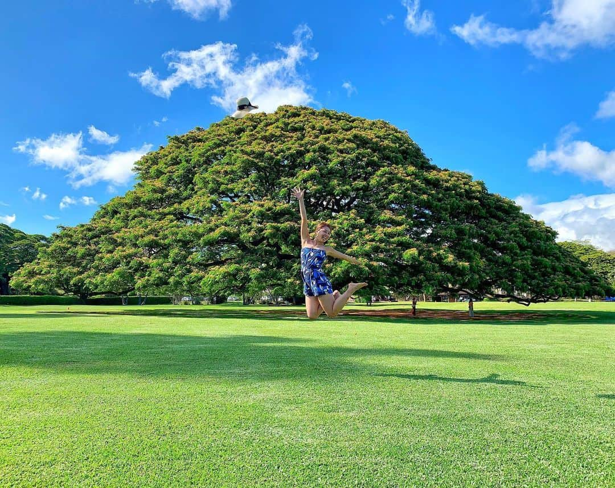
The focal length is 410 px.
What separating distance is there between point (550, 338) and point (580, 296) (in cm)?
1209

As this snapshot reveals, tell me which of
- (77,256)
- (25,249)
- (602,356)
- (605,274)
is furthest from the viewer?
(605,274)

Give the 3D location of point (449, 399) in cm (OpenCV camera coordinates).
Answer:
(170, 187, 486)

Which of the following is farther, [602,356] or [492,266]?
[492,266]

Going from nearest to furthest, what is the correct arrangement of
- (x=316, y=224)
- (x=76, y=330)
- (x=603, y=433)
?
(x=603, y=433) < (x=76, y=330) < (x=316, y=224)

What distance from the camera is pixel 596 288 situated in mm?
21641

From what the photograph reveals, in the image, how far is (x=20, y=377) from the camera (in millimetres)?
5762

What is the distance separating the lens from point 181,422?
3977 millimetres

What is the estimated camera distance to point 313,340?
1073cm

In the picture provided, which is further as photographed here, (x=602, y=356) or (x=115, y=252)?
(x=115, y=252)

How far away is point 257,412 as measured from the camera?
4344 millimetres

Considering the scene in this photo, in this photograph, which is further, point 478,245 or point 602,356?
point 478,245

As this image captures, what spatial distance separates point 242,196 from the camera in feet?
73.8

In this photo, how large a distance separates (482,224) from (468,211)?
1.19 metres

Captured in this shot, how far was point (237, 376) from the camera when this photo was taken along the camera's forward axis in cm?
606

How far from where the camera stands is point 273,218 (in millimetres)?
20266

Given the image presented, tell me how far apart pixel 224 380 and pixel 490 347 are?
21.9ft

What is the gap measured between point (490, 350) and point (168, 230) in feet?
57.5

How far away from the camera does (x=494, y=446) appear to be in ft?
11.6

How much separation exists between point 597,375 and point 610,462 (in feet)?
12.0

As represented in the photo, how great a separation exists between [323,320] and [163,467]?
57.0ft

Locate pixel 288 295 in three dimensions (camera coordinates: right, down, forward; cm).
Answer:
(-93, 250, 1970)

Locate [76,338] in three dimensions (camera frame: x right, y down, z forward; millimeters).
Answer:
(-5970, 2445, 10461)
